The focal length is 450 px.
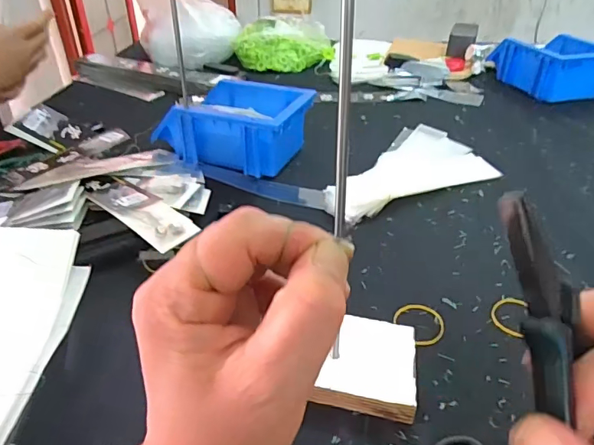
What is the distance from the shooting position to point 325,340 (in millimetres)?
135

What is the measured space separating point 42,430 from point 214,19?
0.843 metres

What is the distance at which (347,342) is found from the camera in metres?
0.336

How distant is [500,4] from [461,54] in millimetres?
1063

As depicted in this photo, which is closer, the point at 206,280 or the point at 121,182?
the point at 206,280

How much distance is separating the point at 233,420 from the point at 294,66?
0.873 meters

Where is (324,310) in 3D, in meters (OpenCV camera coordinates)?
(0.008, 0.026, 0.132)

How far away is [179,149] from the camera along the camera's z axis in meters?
0.587

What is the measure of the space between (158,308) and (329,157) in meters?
0.486

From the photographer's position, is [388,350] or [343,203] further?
[388,350]

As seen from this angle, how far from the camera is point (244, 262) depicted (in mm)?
144

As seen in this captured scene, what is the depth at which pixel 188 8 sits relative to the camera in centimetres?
89.0

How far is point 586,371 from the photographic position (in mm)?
147

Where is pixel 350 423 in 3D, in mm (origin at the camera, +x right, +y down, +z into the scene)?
(35, 133, 301)

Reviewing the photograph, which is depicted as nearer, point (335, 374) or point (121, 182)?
point (335, 374)

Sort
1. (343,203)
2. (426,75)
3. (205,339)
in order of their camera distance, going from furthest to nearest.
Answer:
(426,75), (343,203), (205,339)

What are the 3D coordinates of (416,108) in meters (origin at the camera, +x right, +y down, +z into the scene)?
(0.198, -0.191, 0.768)

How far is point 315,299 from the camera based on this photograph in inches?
5.21

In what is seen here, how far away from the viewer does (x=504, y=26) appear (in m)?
1.831

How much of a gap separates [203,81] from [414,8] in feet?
4.205

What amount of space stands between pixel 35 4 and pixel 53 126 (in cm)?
169.9

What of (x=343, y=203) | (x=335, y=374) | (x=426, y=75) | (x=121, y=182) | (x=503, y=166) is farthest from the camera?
(x=426, y=75)

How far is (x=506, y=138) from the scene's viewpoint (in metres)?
0.663
